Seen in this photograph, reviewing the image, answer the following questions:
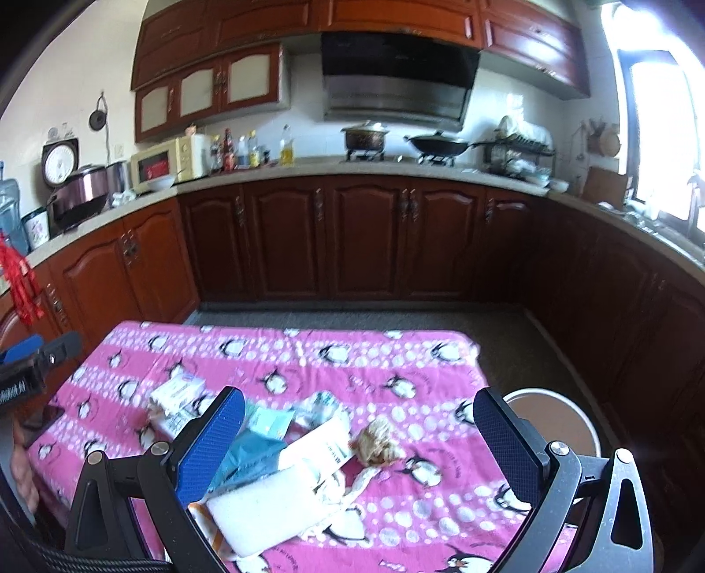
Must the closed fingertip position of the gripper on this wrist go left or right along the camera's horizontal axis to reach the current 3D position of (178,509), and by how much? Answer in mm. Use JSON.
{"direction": "left", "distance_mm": 45}

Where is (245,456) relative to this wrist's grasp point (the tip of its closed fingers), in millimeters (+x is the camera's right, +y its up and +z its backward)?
(-81, -68, -39)

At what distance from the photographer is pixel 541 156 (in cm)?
136.8

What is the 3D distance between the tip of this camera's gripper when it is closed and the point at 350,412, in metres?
0.243

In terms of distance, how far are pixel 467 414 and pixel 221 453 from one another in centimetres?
33.5

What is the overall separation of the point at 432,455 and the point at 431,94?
1.811m

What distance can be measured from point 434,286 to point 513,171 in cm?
93.9

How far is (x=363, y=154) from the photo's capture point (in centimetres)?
129.6

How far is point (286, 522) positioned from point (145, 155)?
6.243 feet

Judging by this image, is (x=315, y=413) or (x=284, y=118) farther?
(x=284, y=118)

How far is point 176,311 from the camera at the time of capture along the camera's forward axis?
1226mm

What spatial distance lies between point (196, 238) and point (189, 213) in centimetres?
14.9

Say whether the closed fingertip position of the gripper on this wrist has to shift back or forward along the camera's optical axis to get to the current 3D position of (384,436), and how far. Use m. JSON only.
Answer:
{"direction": "forward", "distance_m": 0.147}

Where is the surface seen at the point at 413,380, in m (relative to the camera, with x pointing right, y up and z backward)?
(0.089, -0.101, -0.400)

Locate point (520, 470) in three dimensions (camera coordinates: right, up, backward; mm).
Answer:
(54, -51, -66)

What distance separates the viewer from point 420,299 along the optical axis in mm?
1474

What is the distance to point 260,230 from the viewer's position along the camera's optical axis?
124.7 cm

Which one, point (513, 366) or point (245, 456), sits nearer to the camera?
point (245, 456)

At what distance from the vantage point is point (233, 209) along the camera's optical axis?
3.867 ft

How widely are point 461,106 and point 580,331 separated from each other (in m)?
1.460

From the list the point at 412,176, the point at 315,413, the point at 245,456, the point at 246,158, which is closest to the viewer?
the point at 245,456

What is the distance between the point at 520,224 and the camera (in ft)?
3.986

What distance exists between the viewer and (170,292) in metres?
1.163

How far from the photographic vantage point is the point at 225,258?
131.9 cm

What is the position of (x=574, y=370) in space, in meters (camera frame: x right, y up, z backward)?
(1.072, -0.275, -0.988)

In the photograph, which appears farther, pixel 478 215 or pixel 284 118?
pixel 284 118

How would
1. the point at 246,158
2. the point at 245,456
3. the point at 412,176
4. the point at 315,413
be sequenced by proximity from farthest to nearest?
1. the point at 246,158
2. the point at 412,176
3. the point at 315,413
4. the point at 245,456
